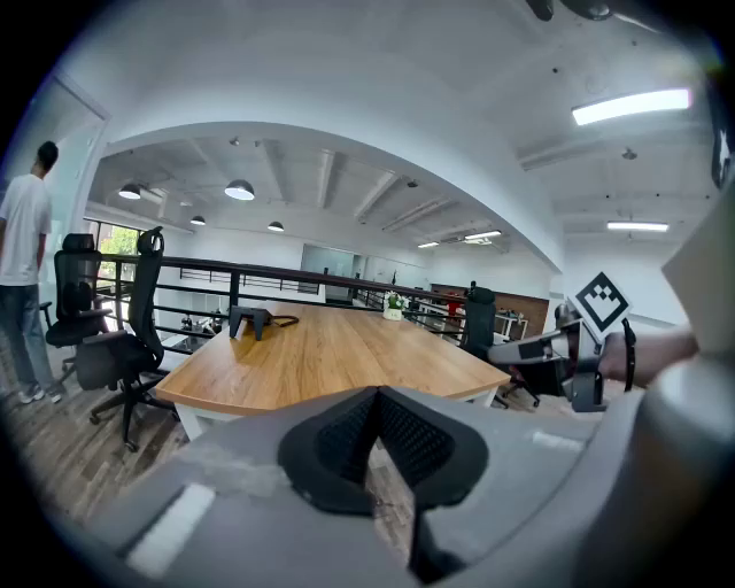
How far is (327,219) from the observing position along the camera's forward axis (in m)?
5.535

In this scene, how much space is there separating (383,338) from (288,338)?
1.315 ft

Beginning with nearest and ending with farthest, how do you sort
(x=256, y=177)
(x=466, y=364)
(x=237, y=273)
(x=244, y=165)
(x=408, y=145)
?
1. (x=466, y=364)
2. (x=237, y=273)
3. (x=408, y=145)
4. (x=244, y=165)
5. (x=256, y=177)

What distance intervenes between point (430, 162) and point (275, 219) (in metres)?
5.211

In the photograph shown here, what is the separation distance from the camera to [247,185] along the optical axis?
2.155m

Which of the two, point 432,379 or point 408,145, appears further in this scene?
point 408,145

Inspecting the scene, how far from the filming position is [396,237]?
20.446ft

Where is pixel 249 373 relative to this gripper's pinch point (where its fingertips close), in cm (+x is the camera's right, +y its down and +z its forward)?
(-29.1, 12.6, 22.8)

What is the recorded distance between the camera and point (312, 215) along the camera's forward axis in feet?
17.556

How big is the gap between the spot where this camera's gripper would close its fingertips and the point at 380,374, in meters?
0.391

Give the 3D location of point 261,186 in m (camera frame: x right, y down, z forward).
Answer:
(-3.187, -3.202, 4.042)

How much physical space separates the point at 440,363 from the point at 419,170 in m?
1.791

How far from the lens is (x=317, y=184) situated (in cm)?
421.5

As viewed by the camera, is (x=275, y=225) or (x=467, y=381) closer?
(x=467, y=381)

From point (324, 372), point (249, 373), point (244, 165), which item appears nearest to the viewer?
point (249, 373)

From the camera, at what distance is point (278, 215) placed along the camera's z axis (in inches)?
194.97

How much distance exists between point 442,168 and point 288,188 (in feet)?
15.651

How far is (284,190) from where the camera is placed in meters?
4.435

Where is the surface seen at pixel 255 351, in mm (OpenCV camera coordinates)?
(-337, 161, 440)

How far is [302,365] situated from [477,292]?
1.847 metres

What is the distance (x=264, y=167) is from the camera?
3.225 meters

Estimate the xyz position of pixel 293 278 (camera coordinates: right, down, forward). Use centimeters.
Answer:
(-58.1, -13.7, 122.7)

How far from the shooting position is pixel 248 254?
4750 millimetres

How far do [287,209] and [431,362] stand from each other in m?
6.166

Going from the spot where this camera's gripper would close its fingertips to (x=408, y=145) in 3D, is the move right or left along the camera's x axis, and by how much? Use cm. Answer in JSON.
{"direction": "right", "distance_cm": 35.0}

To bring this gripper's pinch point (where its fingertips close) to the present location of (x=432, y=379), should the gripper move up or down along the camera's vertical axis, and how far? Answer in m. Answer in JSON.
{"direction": "down", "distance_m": 0.192}

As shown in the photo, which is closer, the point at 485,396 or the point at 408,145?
the point at 485,396
